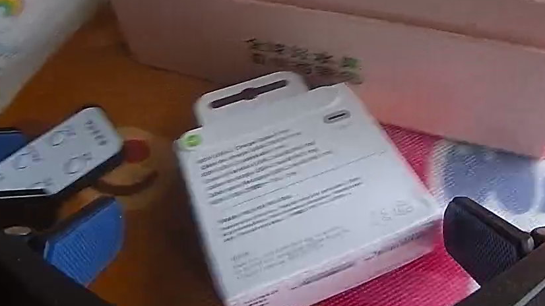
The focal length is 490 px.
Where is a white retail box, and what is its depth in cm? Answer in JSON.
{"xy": [306, 202], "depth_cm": 12.9}
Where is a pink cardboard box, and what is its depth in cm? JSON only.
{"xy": [452, 59], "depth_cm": 15.7}
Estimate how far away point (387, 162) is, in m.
0.14
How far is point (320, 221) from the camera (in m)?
0.12
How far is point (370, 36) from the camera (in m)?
0.17
